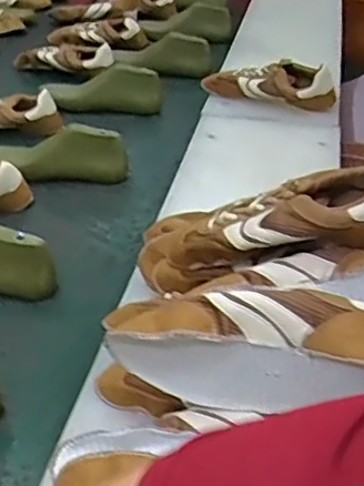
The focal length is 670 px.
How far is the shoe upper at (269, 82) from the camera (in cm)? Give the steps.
Endpoints: (204, 78), (337, 98)
True span ≈ 25.2 cm
Apparent span = √((337 - 204)² + (98 - 78)²) = 134 px
Depth = focal length · true span / apparent span = 670 · 25.2 / 134 = 126.0 cm
